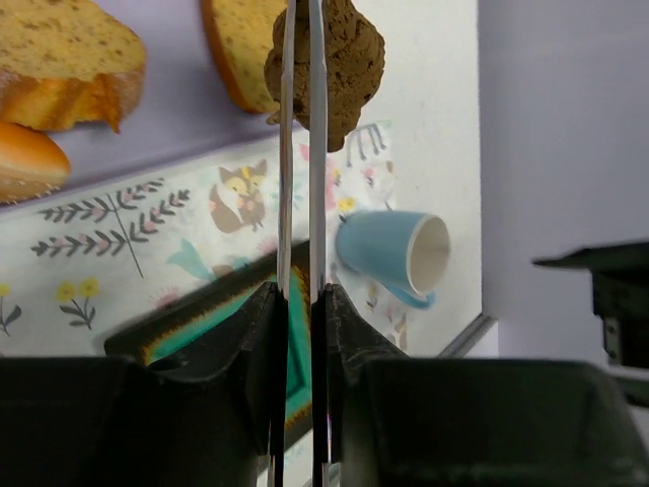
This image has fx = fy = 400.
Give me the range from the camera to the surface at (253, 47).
309 mm

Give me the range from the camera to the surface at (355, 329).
97 mm

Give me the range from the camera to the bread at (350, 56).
218 mm

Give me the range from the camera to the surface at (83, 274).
275 mm

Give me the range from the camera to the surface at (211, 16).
291 mm

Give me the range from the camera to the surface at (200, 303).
324 mm

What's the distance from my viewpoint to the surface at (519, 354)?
831 mm

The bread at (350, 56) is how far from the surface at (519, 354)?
807 mm

